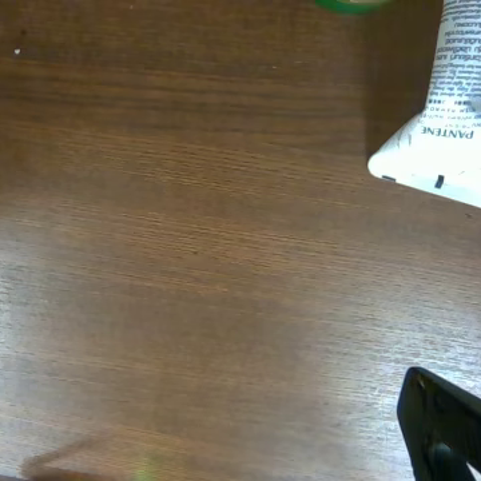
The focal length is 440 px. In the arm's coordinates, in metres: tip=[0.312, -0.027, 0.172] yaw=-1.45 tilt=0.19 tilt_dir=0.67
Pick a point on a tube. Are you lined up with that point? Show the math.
Tube: pixel (452, 154)
Spot straight below the gripper: (216, 210)
Gap right in the image ~ 0.113 m
Gap up in the image ~ 0.042 m
Image right, in the arm's axes = (cos(yaw), sin(yaw)) = (cos(-1.45), sin(-1.45)) = (0.121, -0.993)
Image up, in the arm's axes = (-sin(yaw), cos(yaw)) = (0.993, 0.121)
Move = gap right * image right + gap up * image up = 0.113 * (0.121, -0.993) + 0.042 * (0.993, 0.121) = (0.055, -0.107) m
Target = tip + move = (0.312, -0.027) + (0.055, -0.107) = (0.367, -0.134) m
Length of the move = sqrt(0.055**2 + (-0.107)**2) = 0.120 m
Lined up (within 0.02 m)? 0.120 >= 0.02, so no
